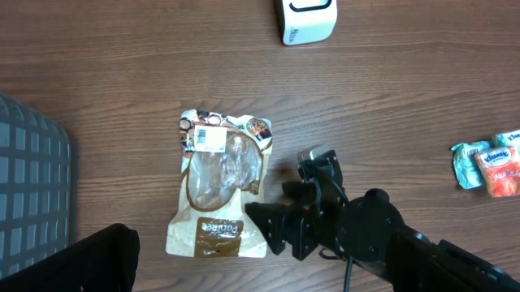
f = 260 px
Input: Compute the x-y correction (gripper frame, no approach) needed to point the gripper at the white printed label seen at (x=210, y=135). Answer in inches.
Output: left: 3.2 in, down: 3.6 in
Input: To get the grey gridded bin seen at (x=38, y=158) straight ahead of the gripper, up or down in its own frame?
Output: down
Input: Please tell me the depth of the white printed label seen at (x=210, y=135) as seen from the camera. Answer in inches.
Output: around 16.2 in
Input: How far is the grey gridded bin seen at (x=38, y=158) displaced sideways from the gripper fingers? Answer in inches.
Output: left: 10.6 in
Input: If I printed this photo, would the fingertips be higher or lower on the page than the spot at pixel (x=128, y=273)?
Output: higher
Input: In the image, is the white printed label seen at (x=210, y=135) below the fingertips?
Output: nope
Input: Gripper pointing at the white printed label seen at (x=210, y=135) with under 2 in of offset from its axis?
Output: nope
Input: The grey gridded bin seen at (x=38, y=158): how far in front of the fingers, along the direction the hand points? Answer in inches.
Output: around 8.1 in
